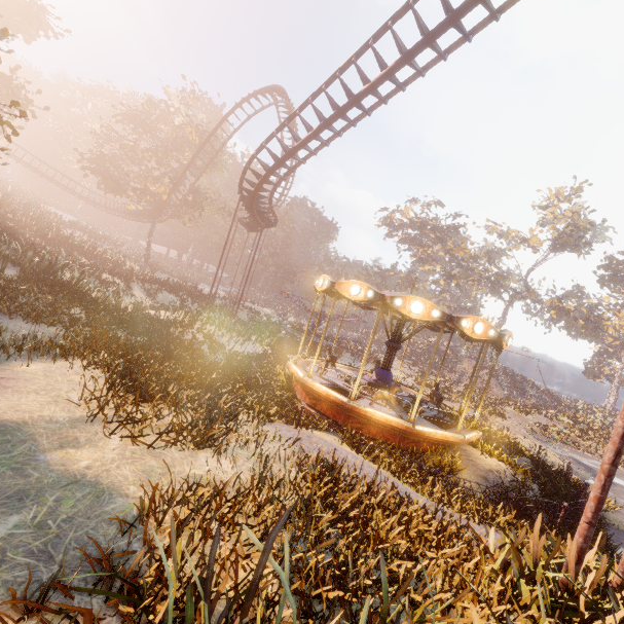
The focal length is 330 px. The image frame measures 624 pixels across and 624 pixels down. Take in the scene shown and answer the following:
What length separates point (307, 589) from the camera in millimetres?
3306

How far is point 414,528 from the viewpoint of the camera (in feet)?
15.6

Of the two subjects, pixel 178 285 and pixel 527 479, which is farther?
pixel 178 285

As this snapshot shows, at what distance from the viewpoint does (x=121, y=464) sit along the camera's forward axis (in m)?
4.20

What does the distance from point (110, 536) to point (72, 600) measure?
0.66m

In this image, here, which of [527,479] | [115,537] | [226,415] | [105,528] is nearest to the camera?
[115,537]

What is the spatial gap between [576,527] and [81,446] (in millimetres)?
11993

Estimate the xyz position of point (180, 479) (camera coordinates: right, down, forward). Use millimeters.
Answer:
(-1741, 2212, 4294)

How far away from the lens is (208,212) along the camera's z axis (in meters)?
42.9

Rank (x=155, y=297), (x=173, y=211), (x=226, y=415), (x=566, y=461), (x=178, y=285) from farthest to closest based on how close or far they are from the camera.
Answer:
(x=173, y=211) → (x=178, y=285) → (x=155, y=297) → (x=566, y=461) → (x=226, y=415)

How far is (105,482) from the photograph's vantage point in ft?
12.4

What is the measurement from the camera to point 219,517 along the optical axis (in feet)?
11.4

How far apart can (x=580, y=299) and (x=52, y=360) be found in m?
84.0

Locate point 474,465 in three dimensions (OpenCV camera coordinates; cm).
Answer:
(507, 480, 1040)

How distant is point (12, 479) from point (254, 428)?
3729 mm

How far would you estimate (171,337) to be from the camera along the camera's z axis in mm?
13396

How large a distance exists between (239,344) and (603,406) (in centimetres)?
7405

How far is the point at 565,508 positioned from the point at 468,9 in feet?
48.5

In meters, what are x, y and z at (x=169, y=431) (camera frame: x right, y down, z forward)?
(-2.25, 1.88, 5.12)

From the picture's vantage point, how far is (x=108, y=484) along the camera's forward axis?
3.78 m

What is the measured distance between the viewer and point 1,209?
87.7ft

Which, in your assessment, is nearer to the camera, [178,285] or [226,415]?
[226,415]

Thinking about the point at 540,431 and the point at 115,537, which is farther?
the point at 540,431
